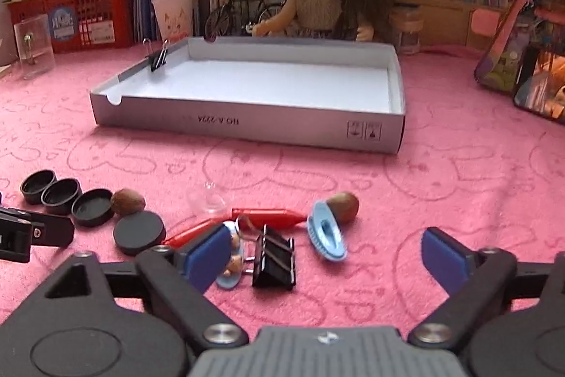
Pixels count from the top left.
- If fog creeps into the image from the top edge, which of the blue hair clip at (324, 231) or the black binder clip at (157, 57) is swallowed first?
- The black binder clip.
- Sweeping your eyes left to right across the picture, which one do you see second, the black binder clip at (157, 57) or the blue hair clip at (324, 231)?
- The blue hair clip.
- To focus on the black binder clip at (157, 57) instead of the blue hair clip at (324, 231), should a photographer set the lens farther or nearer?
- Farther.
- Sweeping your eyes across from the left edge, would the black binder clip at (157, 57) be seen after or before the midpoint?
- Before.
